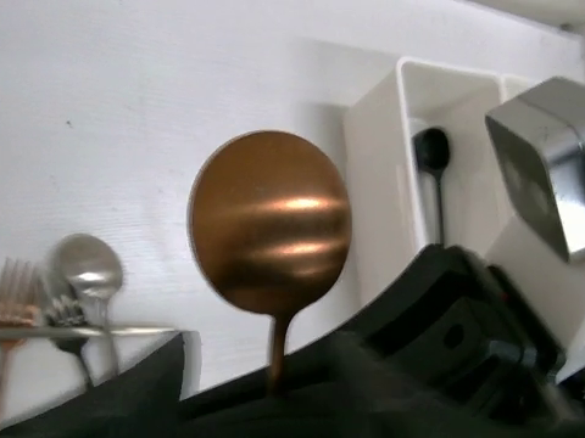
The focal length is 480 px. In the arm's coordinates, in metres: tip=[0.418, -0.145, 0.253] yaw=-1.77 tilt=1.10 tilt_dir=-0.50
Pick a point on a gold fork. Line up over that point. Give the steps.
Gold fork: at (15, 307)
Spot straight below the gripper: (109, 348)
Offset right in the image ≈ -0.064 m
Offset up in the image ≈ 0.027 m
Image right, in the arm's axes = (cos(yaw), sin(yaw)) = (cos(-1.77), sin(-1.77)) = (-0.198, -0.980)
Image up, in the arm's axes = (-sin(yaw), cos(yaw)) = (0.980, -0.198)
Move = offset right × image right + offset up × image up = -0.064 × (-0.198, -0.980) + 0.027 × (0.980, -0.198) = (0.039, 0.057) m
Target = tip + move = (0.418, -0.145) + (0.039, 0.057) = (0.457, -0.088) m
Length of the move = √(0.039² + 0.057²) = 0.069 m
Lined up already (within 0.02 m)? 0.069 ≥ 0.02, so no
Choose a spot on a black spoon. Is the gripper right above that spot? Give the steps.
Black spoon: at (429, 142)
Spot straight below the gripper: (109, 348)
Offset right in the image ≈ 0.305 m
Offset up in the image ≈ 0.214 m
Image right, in the arm's axes = (cos(yaw), sin(yaw)) = (cos(-1.77), sin(-1.77)) = (-0.198, -0.980)
Image up, in the arm's axes = (-sin(yaw), cos(yaw)) = (0.980, -0.198)
Move = offset right × image right + offset up × image up = 0.305 × (-0.198, -0.980) + 0.214 × (0.980, -0.198) = (0.149, -0.341) m
Target = tip + move = (0.418, -0.145) + (0.149, -0.341) = (0.567, -0.486) m
Length of the move = √(0.149² + (-0.341)²) = 0.372 m
Lined up (within 0.02 m)? 0.372 ≥ 0.02, so no
